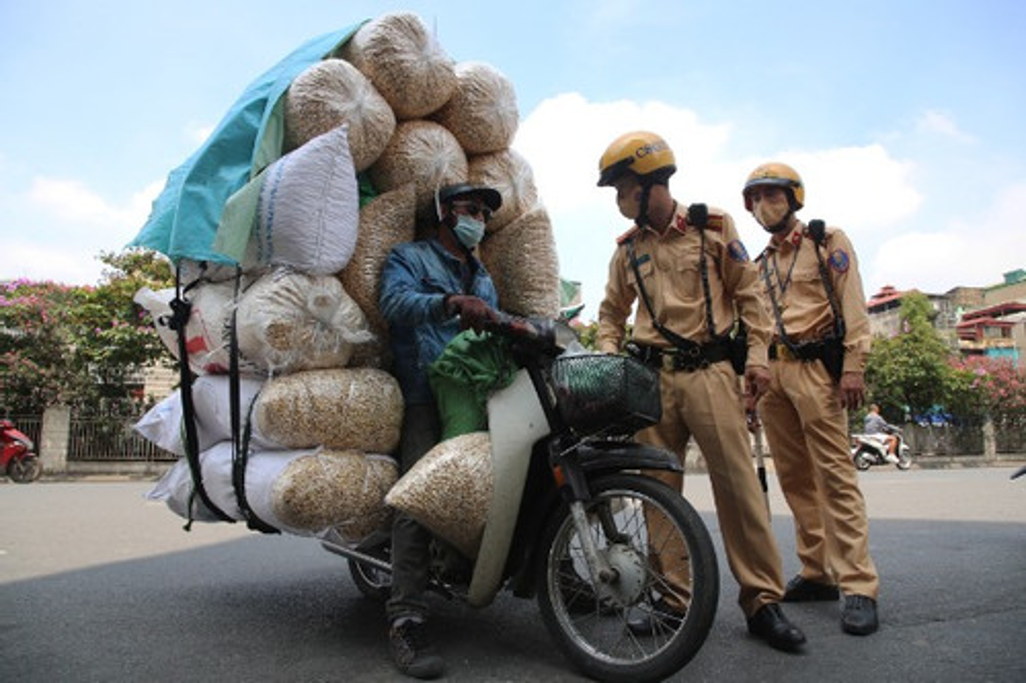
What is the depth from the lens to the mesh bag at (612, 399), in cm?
250.0
